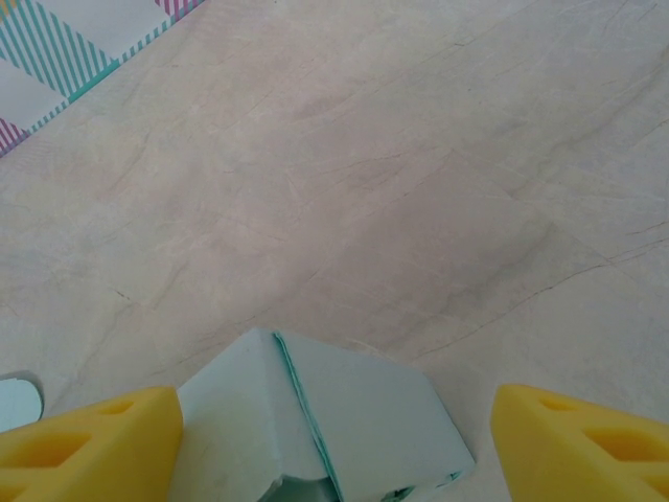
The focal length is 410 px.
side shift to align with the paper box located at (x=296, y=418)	Left 0.3 in
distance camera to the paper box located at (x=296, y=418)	3.3 in
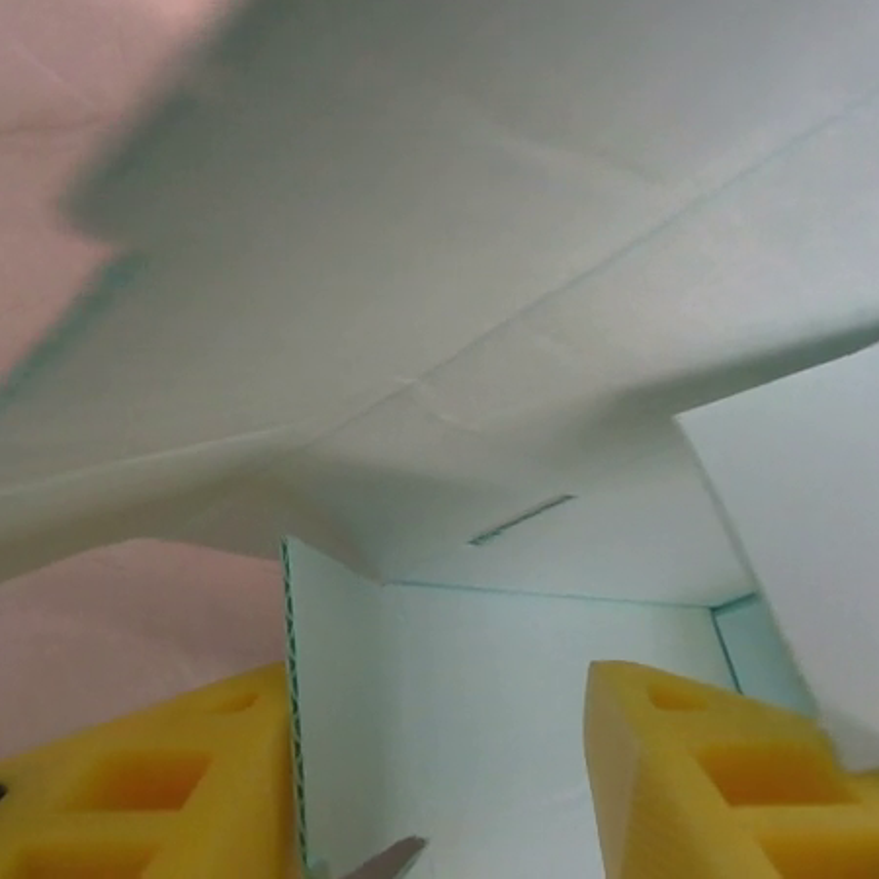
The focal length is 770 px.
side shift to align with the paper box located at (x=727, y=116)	Right 0.7 in
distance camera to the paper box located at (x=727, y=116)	2.1 in
